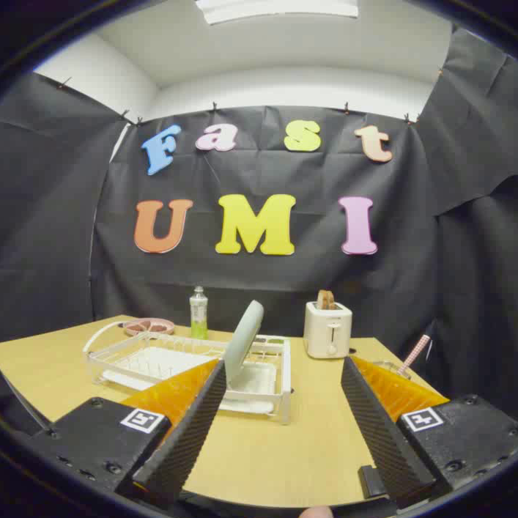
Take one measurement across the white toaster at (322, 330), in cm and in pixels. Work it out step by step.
Real size ≈ 13.3 cm
Edges: (304, 329), (350, 332)
Size in the image = √((350 − 304)² + (332 − 329)²) = 46 px
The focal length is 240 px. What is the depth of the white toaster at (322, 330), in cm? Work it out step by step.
Depth = focal length × real size ÷ size in the image = 240 × 13.3 ÷ 46 = 69.4 cm
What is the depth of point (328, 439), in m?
0.243
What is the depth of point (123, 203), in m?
0.982
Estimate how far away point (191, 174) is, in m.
1.008
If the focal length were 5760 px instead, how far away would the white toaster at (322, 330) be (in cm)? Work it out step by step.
Depth = focal length × real size ÷ size in the image = 5760 × 13.3 ÷ 46 = 1665.4 cm
